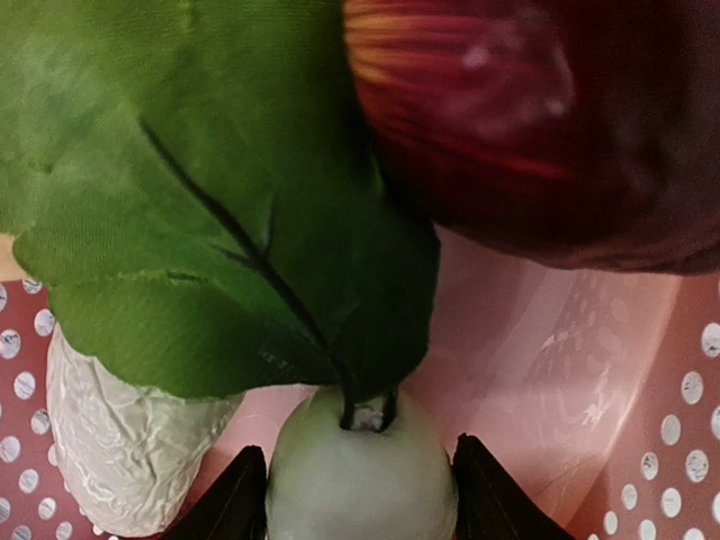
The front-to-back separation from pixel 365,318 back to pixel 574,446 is 46 mm.
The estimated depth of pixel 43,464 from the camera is 90 mm.
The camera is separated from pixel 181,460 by 73 mm.
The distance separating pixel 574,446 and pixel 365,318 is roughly 102 mm.
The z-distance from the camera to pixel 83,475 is 73 mm.
